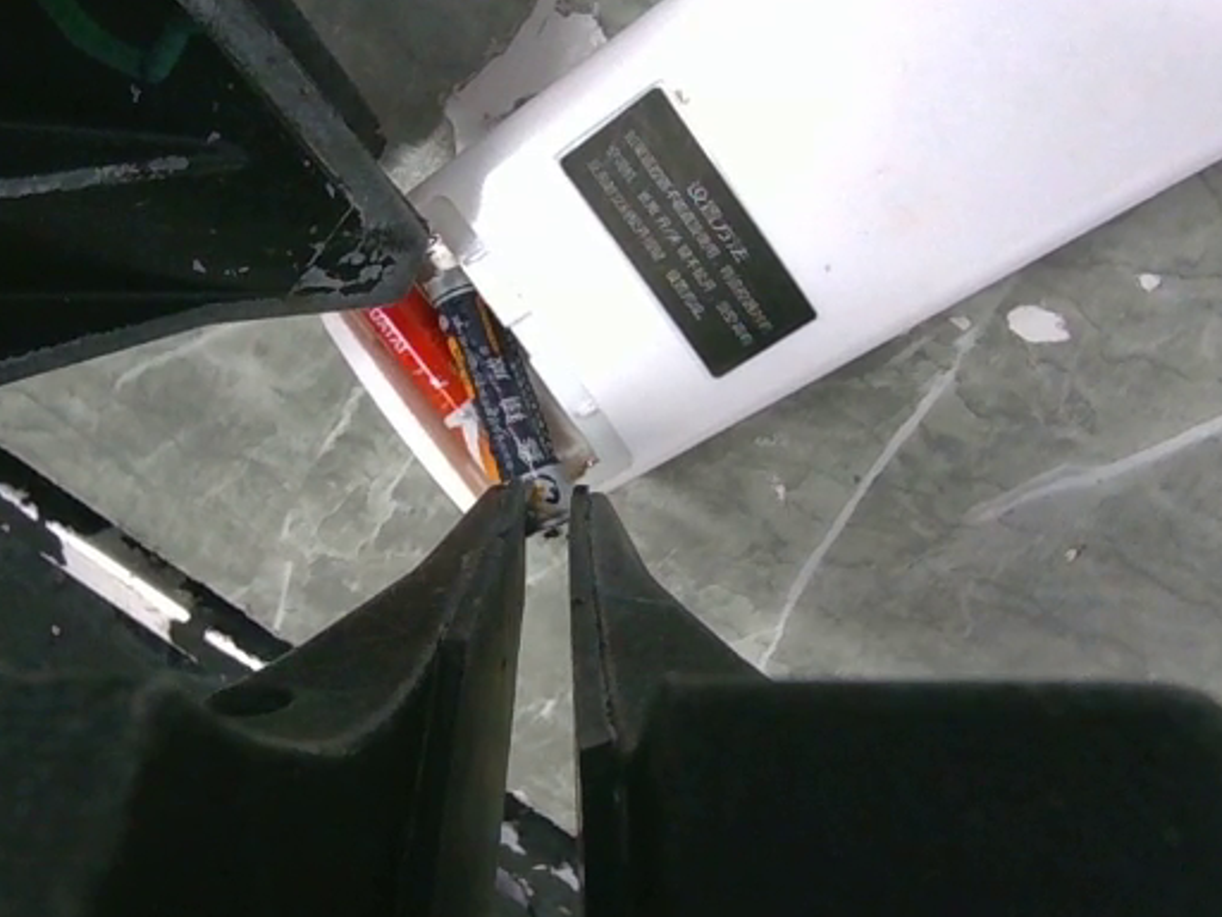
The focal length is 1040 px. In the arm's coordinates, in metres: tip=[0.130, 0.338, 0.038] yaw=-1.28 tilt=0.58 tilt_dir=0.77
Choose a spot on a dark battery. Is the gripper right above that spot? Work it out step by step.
Dark battery: pixel (490, 380)
Going straight down, the gripper lands at: (598, 436)
Error right in the image: about -0.011 m
Error up in the image: about 0.016 m
Image right, in the arm's axes = (cos(yaw), sin(yaw)) = (cos(-1.28), sin(-1.28)) = (0.287, -0.958)
Image up, in the arm's axes = (-sin(yaw), cos(yaw)) = (0.958, 0.287)
Move = error right * image right + error up * image up = -0.011 * (0.287, -0.958) + 0.016 * (0.958, 0.287) = (0.012, 0.015) m
Target = tip + move = (0.130, 0.338) + (0.012, 0.015) = (0.142, 0.353) m
Length of the move = sqrt(0.012^2 + 0.015^2) = 0.019 m
Lined up (within 0.02 m)? 0.019 < 0.02, so yes
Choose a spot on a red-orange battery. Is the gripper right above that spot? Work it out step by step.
Red-orange battery: pixel (418, 349)
Going straight down, the gripper lands at: (598, 436)
Error right in the image: about -0.025 m
Error up in the image: about 0.018 m
Image right, in the arm's axes = (cos(yaw), sin(yaw)) = (cos(-1.28), sin(-1.28)) = (0.287, -0.958)
Image up, in the arm's axes = (-sin(yaw), cos(yaw)) = (0.958, 0.287)
Move = error right * image right + error up * image up = -0.025 * (0.287, -0.958) + 0.018 * (0.958, 0.287) = (0.010, 0.029) m
Target = tip + move = (0.130, 0.338) + (0.010, 0.029) = (0.140, 0.367) m
Length of the move = sqrt(0.010^2 + 0.029^2) = 0.031 m
Lined up (within 0.02 m)? 0.031 >= 0.02, so no
